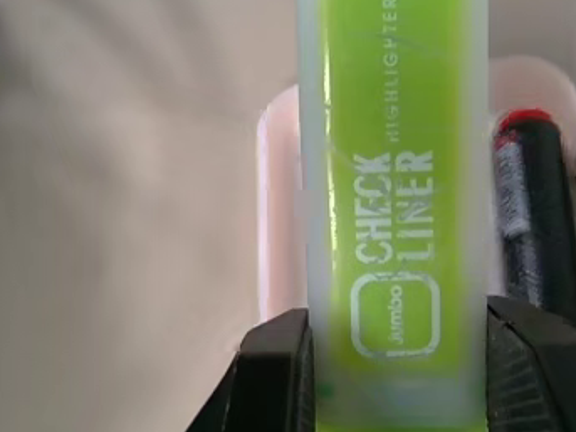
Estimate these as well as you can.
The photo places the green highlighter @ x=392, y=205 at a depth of 9 cm.
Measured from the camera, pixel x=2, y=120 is 21 cm away.
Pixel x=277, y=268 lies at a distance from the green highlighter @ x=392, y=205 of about 8 cm.
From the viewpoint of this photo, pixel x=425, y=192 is 9 cm away.
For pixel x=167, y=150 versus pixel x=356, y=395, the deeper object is pixel x=167, y=150.
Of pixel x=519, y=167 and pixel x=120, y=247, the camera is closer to pixel x=519, y=167.
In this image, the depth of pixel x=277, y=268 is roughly 16 cm.
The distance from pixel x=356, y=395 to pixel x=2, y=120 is 17 cm.
